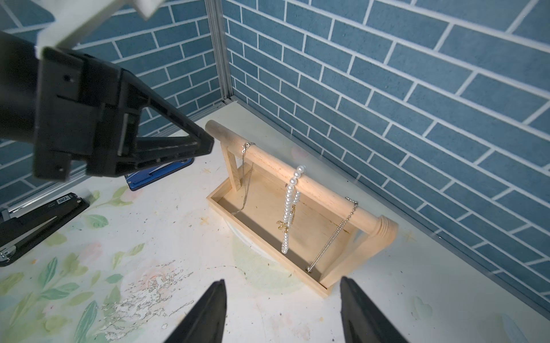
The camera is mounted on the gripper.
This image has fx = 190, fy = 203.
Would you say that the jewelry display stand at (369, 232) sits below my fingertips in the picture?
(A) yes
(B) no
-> (B)
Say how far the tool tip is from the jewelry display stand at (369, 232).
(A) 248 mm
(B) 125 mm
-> (B)
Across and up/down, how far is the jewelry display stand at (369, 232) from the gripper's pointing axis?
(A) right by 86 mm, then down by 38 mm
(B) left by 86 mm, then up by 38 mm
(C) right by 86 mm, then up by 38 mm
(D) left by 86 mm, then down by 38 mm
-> (A)
